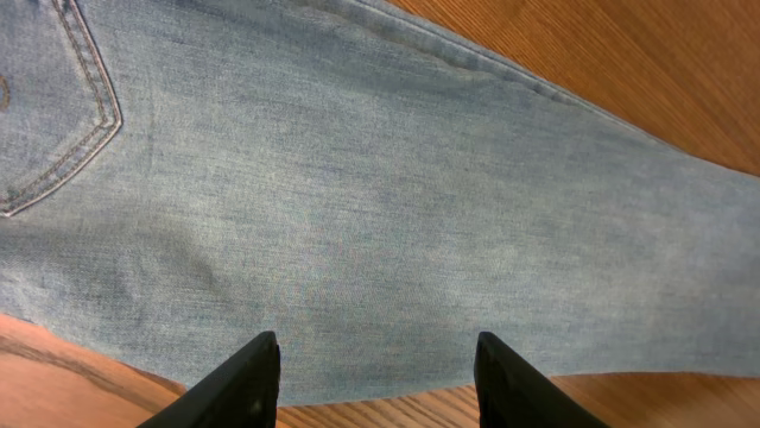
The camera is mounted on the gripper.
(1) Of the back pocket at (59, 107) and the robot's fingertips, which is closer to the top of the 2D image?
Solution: The back pocket at (59, 107).
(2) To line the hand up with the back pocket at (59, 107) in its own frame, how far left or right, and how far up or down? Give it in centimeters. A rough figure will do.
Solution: 16 centimeters to the left, 4 centimeters up.
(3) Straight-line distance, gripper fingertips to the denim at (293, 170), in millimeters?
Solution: Around 148 millimeters.
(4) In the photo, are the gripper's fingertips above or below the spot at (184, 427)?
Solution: Above.
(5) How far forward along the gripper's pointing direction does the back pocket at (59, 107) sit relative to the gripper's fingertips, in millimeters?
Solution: Around 122 millimeters.
